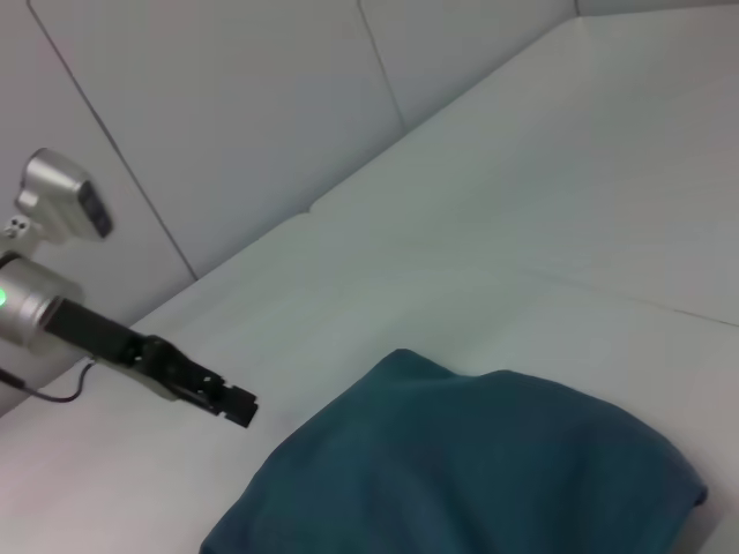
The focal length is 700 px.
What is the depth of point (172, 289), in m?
0.886
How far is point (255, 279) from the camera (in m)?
0.829
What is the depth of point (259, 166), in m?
0.917
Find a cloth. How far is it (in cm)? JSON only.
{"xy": [430, 461], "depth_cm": 46.2}
